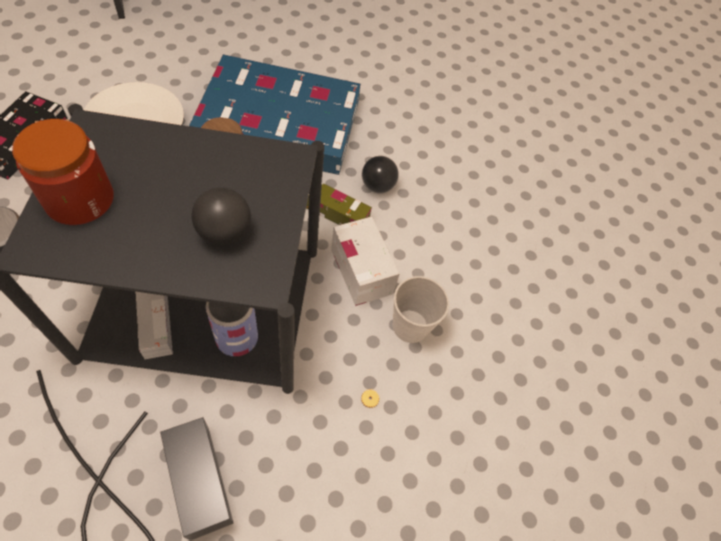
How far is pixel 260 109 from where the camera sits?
1.08 m

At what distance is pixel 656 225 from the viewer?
1.11m

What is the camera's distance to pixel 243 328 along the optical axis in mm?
798

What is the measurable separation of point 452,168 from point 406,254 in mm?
238

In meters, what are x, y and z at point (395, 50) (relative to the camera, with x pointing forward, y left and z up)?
(1.293, -0.081, 0.511)

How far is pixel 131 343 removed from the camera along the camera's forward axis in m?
0.87

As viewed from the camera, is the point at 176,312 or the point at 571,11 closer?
the point at 176,312

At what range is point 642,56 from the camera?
1.38 metres

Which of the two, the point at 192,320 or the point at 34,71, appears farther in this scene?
the point at 34,71

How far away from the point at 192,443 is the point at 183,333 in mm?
196

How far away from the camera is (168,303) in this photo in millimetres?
908

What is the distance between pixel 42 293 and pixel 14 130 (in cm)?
33.6

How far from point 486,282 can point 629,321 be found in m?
0.26

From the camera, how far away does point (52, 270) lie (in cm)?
62.1

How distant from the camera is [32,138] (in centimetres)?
58.6

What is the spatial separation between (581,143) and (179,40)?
914 mm

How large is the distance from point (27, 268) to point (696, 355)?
40.68 inches

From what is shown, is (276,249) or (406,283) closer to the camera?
(276,249)

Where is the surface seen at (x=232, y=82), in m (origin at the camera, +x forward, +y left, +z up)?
(1.113, 0.256, 0.377)

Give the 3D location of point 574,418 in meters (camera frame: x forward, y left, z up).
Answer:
(0.891, -0.343, -0.238)

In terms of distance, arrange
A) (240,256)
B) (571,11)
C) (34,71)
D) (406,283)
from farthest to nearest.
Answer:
(571,11) → (34,71) → (406,283) → (240,256)

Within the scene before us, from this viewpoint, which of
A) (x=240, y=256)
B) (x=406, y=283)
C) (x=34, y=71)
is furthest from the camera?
(x=34, y=71)

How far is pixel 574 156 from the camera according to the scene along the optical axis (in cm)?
118.3
